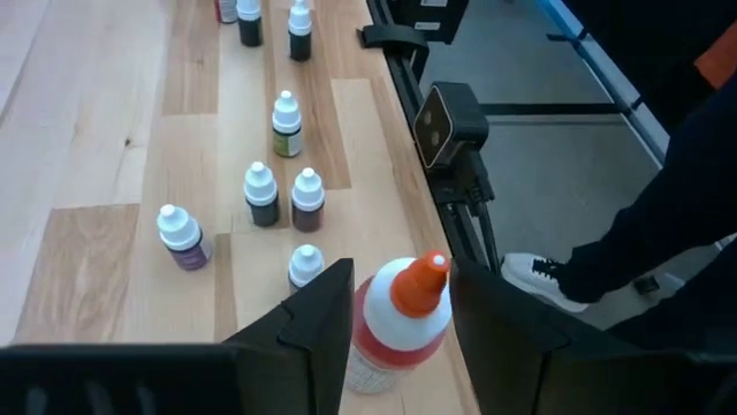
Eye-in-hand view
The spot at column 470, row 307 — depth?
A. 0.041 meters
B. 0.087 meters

B. 0.087 meters

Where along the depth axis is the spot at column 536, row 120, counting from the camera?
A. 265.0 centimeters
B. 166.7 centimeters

B. 166.7 centimeters

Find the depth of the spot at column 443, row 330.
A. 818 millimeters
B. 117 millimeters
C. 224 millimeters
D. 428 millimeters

B. 117 millimeters

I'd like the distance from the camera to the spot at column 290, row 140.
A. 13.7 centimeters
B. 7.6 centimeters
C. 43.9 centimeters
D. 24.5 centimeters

D. 24.5 centimeters

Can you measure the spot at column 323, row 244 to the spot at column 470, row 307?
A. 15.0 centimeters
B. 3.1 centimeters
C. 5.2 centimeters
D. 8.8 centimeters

A. 15.0 centimeters

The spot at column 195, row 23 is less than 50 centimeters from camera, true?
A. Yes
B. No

A. Yes

